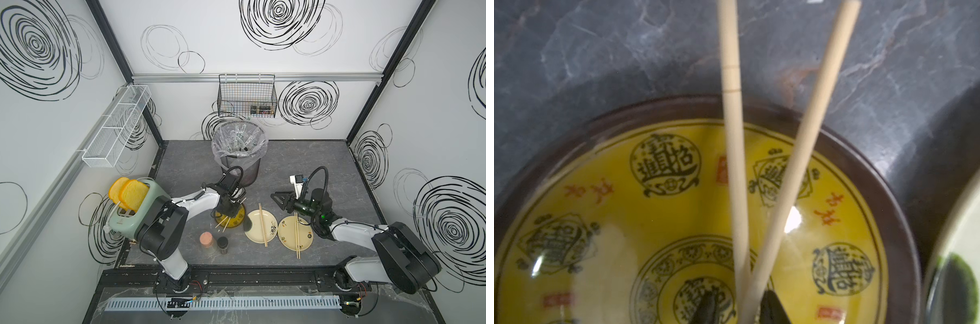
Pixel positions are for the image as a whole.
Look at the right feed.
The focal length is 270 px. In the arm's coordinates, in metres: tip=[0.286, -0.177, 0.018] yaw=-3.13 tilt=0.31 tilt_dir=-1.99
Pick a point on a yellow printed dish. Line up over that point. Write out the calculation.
Yellow printed dish: pixel (606, 222)
Spot straight below the gripper: (738, 301)
Error right in the picture ≈ -0.044 m
Error up in the picture ≈ 0.028 m
Picture right, in the arm's axes = (cos(yaw), sin(yaw)) = (cos(-3.13), sin(-3.13)) = (-1.000, -0.012)
Picture up, in the arm's axes = (-sin(yaw), cos(yaw)) = (0.012, -1.000)
Move = error right × picture right + error up × picture up = -0.044 × (-1.000, -0.012) + 0.028 × (0.012, -1.000) = (0.044, -0.027) m
Goal = tip + move = (0.286, -0.177) + (0.044, -0.027) = (0.330, -0.204) m
Distance to move = √(0.044² + (-0.027)²) = 0.052 m
Lined up before the move (within 0.02 m)? 0.052 ≥ 0.02, so no
